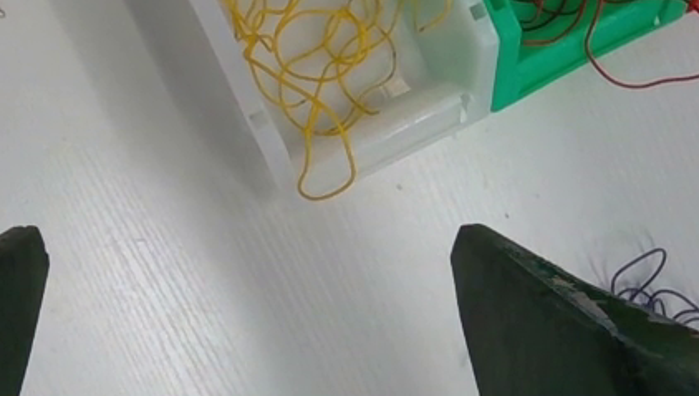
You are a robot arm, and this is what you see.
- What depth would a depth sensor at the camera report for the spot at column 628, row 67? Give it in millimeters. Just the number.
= 439
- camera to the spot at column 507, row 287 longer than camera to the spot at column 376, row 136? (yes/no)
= no
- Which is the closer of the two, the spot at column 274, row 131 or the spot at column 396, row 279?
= spot at column 274, row 131
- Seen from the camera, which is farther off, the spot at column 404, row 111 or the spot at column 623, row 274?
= spot at column 623, row 274
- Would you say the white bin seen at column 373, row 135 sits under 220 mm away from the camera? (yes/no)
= no
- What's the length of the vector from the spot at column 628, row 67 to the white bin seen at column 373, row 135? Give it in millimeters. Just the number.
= 175
